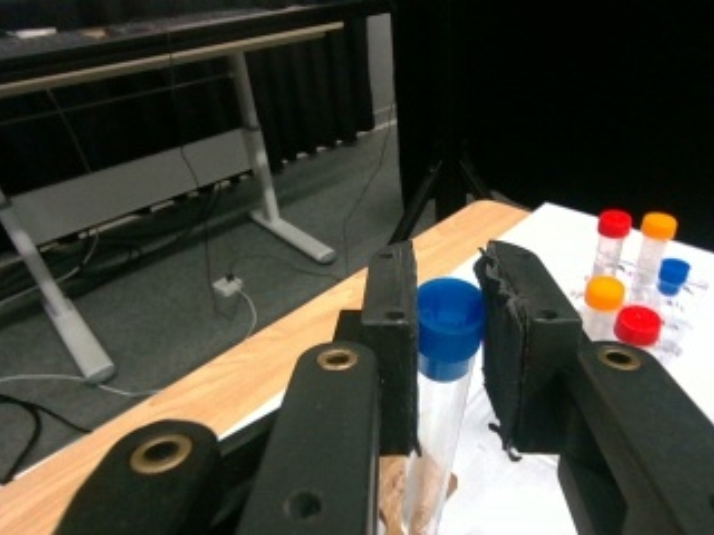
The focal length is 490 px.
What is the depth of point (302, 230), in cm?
184.5
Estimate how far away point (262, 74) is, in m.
2.080
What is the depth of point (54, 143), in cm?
157.6
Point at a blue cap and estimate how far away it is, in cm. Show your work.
Location: (451, 313)
Endpoints: (450, 279), (450, 380)
Size in pixels = 380 - 279 = 101 px
Real size ≈ 2.0 cm
Distance from the camera = focal length * real size / size in pixels = 490 * 2.0 / 101 = 9.7 cm
